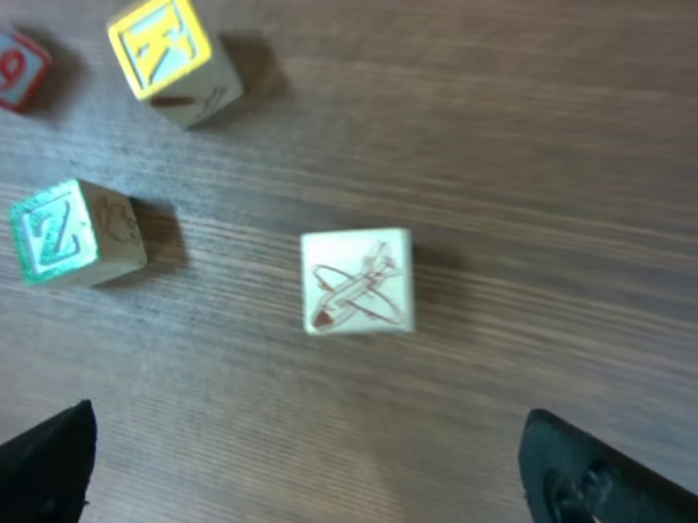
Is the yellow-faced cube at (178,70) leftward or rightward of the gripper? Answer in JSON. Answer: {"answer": "left"}
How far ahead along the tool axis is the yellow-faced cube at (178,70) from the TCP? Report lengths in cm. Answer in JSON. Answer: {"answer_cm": 9.0}
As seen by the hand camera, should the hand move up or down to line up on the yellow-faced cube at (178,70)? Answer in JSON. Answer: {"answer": "up"}
